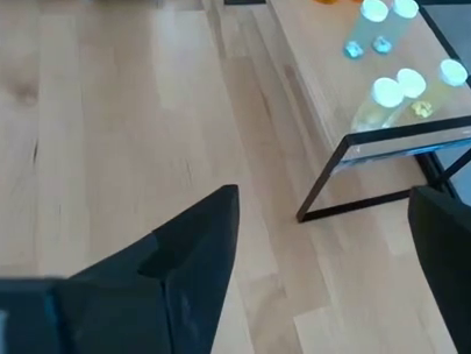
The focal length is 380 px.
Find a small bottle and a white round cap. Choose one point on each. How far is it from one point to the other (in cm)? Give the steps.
Small bottle: pixel (372, 15), depth ≈ 36.8 cm
White round cap: pixel (411, 80), depth ≈ 32.6 cm
Offset across the image ≈ 7.5 cm
Depth offset = 36.8 - 32.6 = 4.2 cm
Straight-line distance = √(offset across the image² + depth offset²) = √(7.5² + 4.2²) = 8.6 cm
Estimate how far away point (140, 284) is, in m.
0.055
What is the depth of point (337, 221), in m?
0.472
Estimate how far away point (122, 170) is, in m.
0.443
